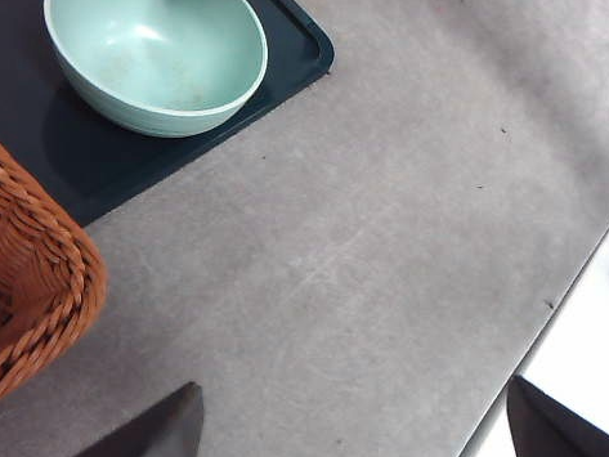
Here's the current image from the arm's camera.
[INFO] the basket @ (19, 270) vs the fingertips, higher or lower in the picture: higher
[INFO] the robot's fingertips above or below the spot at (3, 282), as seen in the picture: below
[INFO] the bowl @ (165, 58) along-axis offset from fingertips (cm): 30.8
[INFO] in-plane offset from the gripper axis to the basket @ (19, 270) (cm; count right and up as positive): (-15.8, -3.1)
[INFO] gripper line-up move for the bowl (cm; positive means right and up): (-12.9, +5.7)
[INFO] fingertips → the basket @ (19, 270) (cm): 21.9
